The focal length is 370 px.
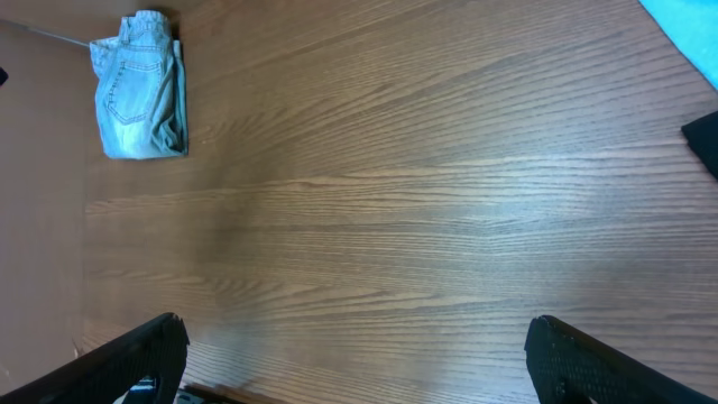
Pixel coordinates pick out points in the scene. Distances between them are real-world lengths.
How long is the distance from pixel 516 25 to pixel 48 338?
114.9cm

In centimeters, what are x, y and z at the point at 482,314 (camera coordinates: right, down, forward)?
(15.0, 13.4, 42.6)

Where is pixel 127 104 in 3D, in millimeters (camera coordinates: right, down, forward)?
(-459, -192, 725)

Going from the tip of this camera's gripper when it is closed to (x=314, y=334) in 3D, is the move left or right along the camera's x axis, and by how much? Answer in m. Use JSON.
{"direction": "left", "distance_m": 0.061}

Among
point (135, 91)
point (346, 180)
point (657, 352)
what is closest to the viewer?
point (657, 352)

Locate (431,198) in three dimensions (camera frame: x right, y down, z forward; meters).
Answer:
(0.097, -0.003, 0.465)

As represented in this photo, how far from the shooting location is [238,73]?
656 millimetres

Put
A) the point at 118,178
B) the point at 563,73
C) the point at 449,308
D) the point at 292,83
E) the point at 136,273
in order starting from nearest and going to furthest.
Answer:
the point at 563,73, the point at 449,308, the point at 292,83, the point at 136,273, the point at 118,178

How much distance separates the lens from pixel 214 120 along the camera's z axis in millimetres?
681

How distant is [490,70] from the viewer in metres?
0.436

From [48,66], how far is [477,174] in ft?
3.344

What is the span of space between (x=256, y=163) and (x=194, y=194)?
6.67 inches

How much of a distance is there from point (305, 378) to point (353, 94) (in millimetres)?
430

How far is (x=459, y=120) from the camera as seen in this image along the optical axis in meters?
0.453

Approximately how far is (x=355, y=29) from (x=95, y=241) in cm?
80.0

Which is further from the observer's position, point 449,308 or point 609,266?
point 449,308

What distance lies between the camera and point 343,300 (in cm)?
52.2

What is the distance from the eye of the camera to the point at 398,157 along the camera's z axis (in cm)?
49.0

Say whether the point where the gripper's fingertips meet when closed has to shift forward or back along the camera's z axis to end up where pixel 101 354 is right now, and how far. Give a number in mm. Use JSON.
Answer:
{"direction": "back", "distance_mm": 27}

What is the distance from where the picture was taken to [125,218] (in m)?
0.818

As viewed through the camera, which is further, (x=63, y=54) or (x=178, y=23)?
(x=63, y=54)

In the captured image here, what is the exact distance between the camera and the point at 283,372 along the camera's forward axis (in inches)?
22.41

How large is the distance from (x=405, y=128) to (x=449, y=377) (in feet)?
1.048

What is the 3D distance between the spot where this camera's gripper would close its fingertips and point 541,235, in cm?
36.8

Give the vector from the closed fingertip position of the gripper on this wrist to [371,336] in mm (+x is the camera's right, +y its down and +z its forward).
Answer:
(22, 151, 402)

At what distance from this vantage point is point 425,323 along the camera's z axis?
461 mm

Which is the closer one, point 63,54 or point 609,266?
point 609,266
